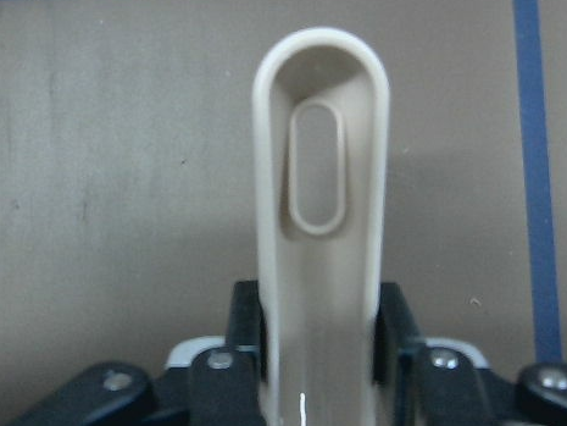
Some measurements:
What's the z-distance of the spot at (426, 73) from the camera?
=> ~22cm
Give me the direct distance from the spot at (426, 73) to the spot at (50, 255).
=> ~16cm
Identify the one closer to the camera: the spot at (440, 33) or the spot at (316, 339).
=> the spot at (316, 339)
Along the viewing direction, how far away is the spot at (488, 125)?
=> ~22cm
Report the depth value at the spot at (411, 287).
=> ~22cm
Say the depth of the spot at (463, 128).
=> ~22cm
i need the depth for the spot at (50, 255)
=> ~22cm
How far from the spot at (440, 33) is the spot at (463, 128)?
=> ~4cm
